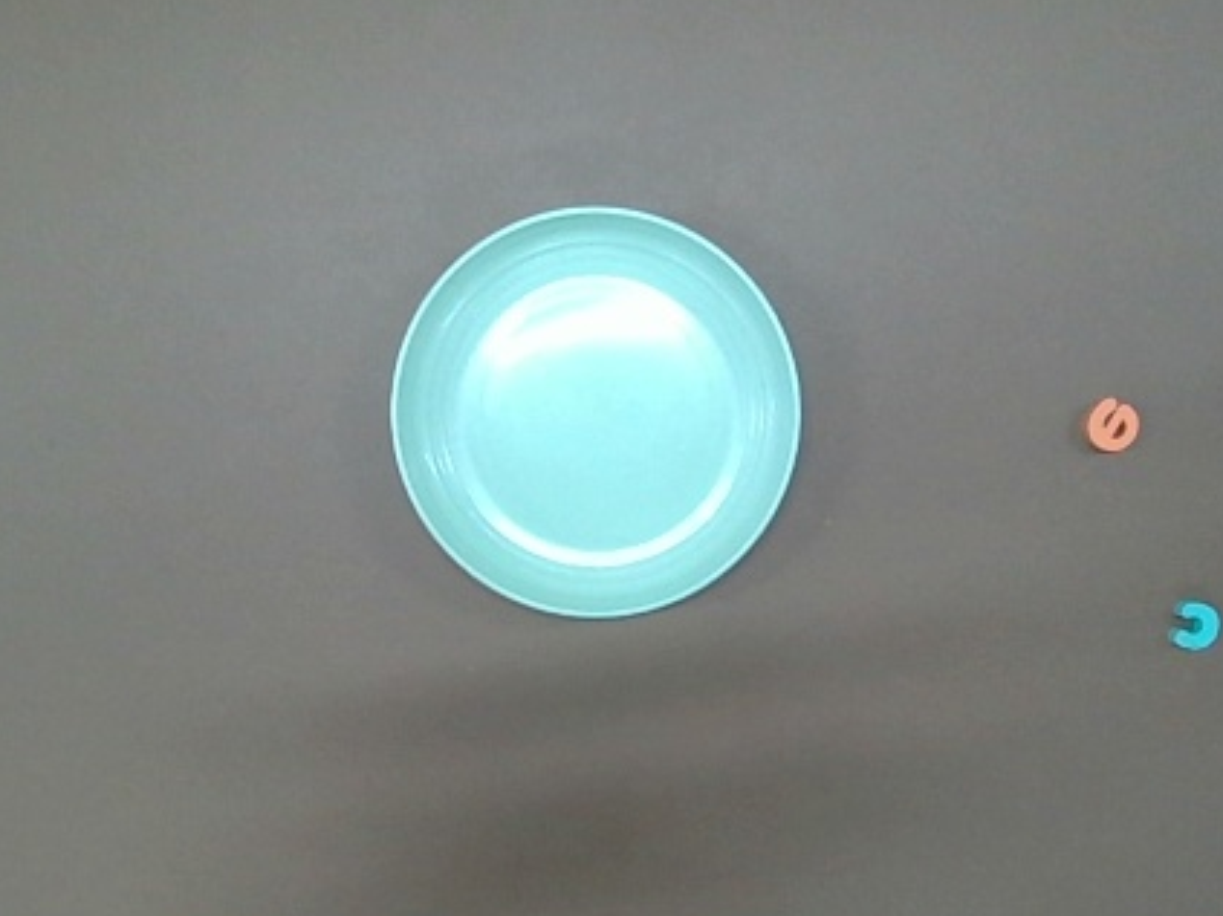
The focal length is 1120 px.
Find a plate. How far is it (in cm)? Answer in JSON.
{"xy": [597, 374], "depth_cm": 55.6}
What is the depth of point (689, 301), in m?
0.550
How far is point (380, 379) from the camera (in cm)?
56.1
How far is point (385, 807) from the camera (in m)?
0.586
